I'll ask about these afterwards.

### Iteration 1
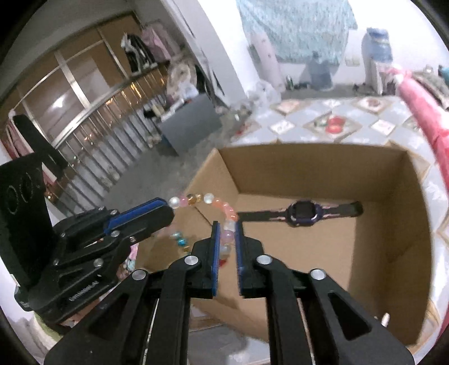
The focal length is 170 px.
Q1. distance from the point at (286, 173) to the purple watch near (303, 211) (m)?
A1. About 0.068m

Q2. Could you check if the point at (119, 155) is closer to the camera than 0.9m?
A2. No

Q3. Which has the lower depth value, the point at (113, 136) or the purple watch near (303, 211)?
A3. The purple watch near (303, 211)

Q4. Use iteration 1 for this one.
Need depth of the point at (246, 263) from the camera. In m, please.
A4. About 0.081m


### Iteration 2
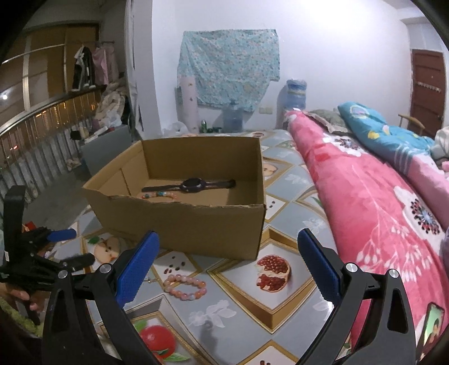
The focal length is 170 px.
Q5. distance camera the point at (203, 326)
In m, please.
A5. About 0.159m

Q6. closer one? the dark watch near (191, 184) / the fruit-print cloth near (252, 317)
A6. The fruit-print cloth

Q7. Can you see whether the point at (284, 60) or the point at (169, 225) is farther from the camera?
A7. The point at (284, 60)

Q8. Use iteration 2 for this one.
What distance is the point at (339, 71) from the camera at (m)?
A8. About 1.498m

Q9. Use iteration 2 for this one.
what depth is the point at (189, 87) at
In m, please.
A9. About 1.879m

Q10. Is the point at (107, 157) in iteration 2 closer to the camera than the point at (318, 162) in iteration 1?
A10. No

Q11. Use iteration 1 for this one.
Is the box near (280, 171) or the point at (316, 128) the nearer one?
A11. The box near (280, 171)

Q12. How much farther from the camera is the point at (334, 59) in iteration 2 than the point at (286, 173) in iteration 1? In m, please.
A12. 1.158m

